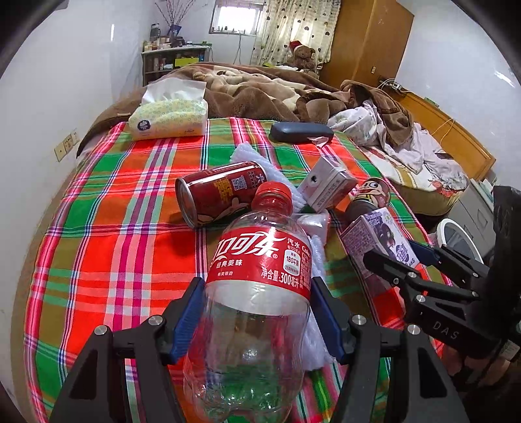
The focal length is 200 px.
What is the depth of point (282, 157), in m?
0.305
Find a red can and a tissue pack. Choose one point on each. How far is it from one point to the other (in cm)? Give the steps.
Red can: at (222, 196), depth ≈ 17.4 cm
Tissue pack: at (169, 117), depth ≈ 27.2 cm
Offset in the image plane ≈ 19.2 cm
Depth offset = 27.2 - 17.4 = 9.8 cm
Total distance = sqrt(offset in the image plane^2 + depth offset^2) = sqrt(19.2^2 + 9.8^2) = 21.6 cm
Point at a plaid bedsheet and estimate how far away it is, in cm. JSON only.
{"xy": [113, 261], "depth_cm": 15.1}
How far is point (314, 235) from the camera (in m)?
0.175
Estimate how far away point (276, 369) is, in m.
0.074
